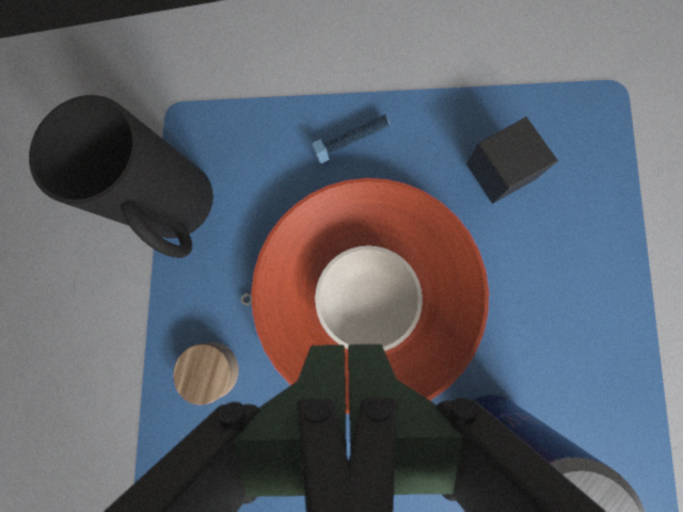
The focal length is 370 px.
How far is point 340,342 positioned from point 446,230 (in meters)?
0.122

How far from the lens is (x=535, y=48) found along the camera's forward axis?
1.092 feet

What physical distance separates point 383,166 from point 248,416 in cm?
29.0

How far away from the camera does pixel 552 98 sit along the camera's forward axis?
32.3 cm

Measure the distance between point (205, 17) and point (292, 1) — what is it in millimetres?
90

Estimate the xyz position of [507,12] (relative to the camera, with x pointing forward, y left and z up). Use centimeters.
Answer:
(34.1, -15.4, 22.6)

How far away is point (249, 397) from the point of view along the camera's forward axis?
1.018ft

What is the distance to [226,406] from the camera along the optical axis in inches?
2.57

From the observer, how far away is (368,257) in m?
0.299

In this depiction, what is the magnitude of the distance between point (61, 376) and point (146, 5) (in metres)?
1.617

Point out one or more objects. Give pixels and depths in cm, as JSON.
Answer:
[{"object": "mug", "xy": [99, 155], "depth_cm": 28.9}, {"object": "cylinder", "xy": [205, 372], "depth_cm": 29.7}, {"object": "block", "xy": [510, 160], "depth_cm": 27.6}, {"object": "plate", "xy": [394, 229], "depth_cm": 31.3}, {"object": "bolt", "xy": [349, 138], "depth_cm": 32.2}, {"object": "bowl", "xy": [368, 298], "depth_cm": 30.5}]

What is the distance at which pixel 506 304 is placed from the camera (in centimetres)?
30.1

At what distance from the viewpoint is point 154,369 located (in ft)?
1.055

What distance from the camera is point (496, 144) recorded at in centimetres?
27.9

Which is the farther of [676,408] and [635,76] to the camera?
[635,76]

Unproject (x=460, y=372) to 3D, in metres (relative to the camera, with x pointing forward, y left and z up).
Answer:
(0.274, -0.089, -0.087)

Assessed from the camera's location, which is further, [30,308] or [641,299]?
[30,308]

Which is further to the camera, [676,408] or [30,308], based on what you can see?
[30,308]
